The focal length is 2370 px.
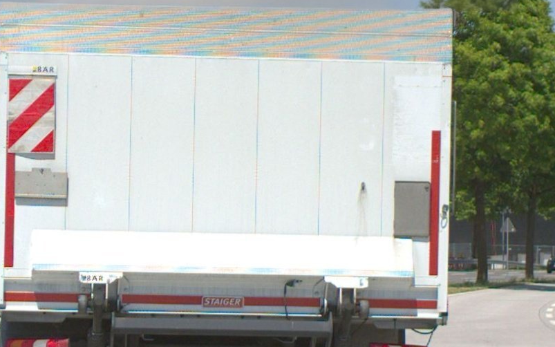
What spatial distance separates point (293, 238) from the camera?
1273 cm

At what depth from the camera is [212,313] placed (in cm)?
1271

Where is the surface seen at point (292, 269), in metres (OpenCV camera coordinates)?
(0.08, 0.51, 12.67)

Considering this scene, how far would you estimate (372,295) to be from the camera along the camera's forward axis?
1268 cm

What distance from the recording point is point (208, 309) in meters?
12.7

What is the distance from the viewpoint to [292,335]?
12740 millimetres

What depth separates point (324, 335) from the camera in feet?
41.9

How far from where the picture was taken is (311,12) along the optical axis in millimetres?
12802

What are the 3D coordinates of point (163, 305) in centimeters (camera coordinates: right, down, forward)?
(-61, 70, 1266)

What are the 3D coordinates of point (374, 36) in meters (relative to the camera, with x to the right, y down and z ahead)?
(0.52, -0.73, 12.83)

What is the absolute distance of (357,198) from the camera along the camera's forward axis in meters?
12.8

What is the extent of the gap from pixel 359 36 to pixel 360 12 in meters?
0.13

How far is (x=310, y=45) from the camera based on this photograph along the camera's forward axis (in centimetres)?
1276
